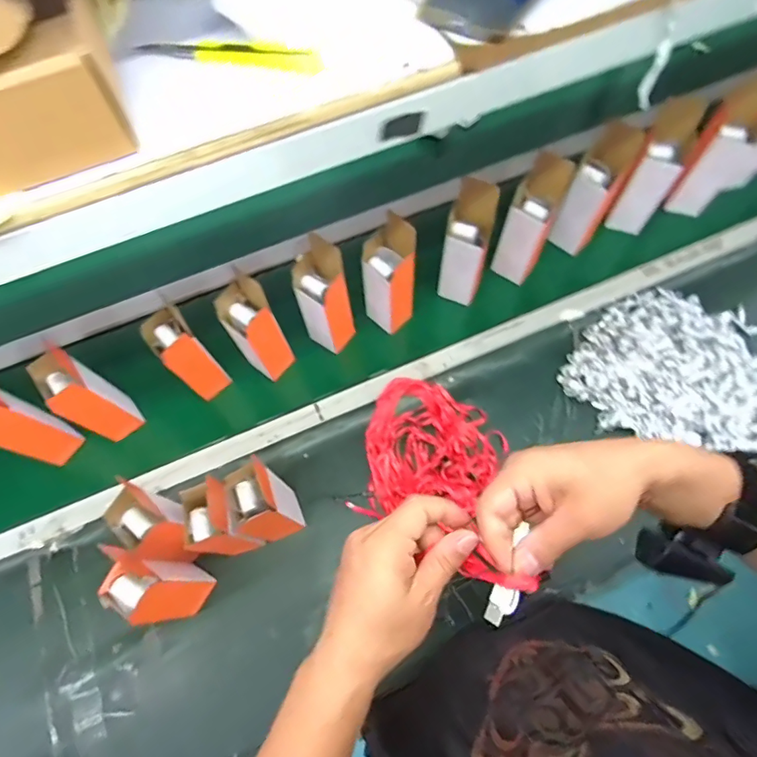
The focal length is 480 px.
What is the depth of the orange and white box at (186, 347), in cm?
80.2
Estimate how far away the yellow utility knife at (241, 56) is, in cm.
38.3
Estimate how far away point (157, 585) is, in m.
0.630
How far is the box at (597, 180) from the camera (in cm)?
87.6
